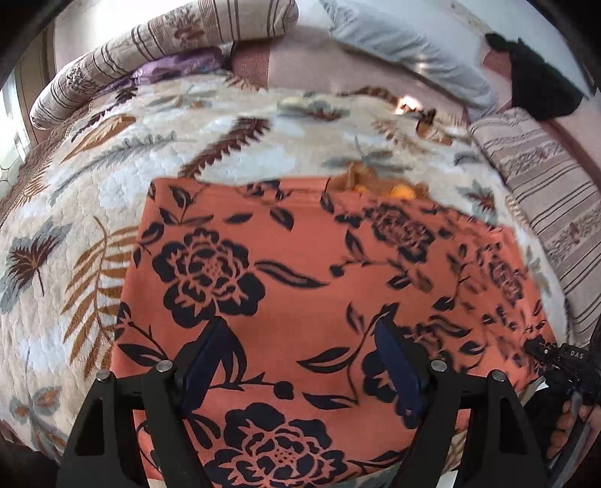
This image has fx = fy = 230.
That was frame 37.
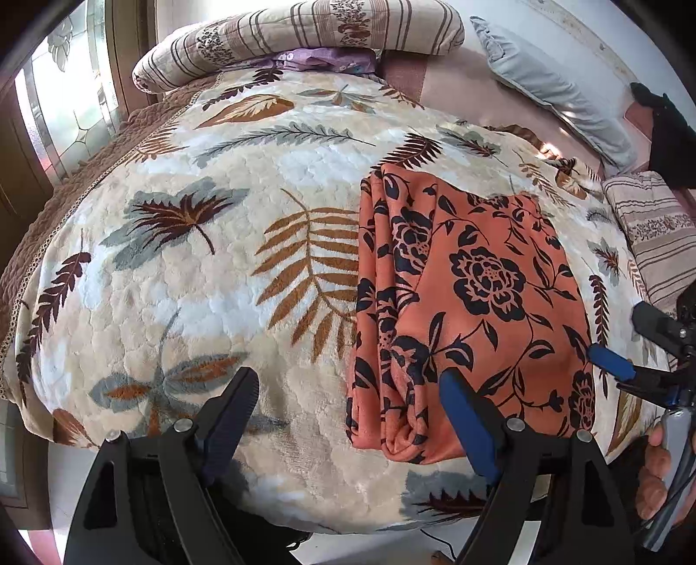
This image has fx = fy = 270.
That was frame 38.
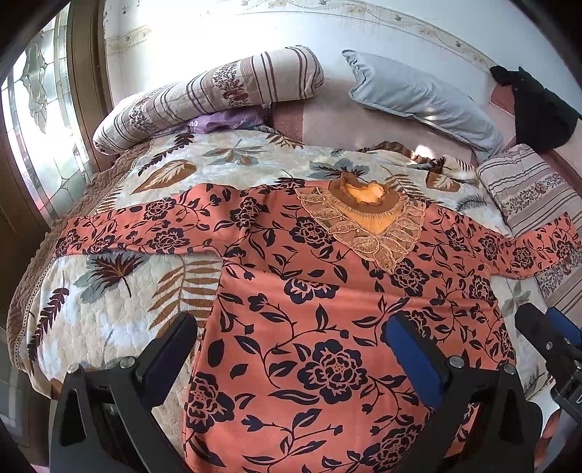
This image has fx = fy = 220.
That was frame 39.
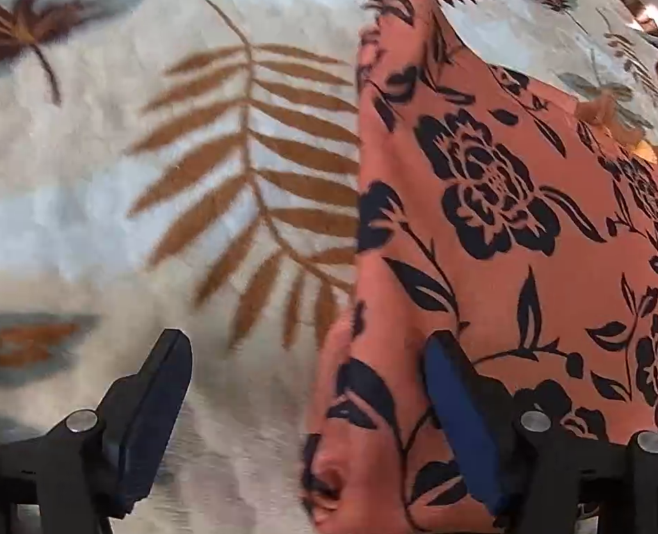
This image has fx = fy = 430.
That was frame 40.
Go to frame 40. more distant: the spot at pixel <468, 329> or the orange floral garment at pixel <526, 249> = the orange floral garment at pixel <526, 249>
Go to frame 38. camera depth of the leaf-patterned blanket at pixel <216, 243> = 22 centimeters
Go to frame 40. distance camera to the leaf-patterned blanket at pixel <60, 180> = 13 centimeters
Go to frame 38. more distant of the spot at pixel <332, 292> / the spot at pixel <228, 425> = the spot at pixel <332, 292>
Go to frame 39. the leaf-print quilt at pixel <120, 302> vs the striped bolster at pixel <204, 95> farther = the striped bolster
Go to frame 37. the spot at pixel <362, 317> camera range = 15 centimeters
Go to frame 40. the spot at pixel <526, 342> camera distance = 16 centimeters
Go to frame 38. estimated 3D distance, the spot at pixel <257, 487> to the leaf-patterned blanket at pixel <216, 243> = 20 centimeters
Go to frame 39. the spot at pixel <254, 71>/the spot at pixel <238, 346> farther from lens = the spot at pixel <254, 71>
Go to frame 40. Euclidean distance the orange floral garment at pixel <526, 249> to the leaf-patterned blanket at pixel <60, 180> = 19 centimeters
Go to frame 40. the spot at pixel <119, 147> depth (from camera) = 15 centimeters
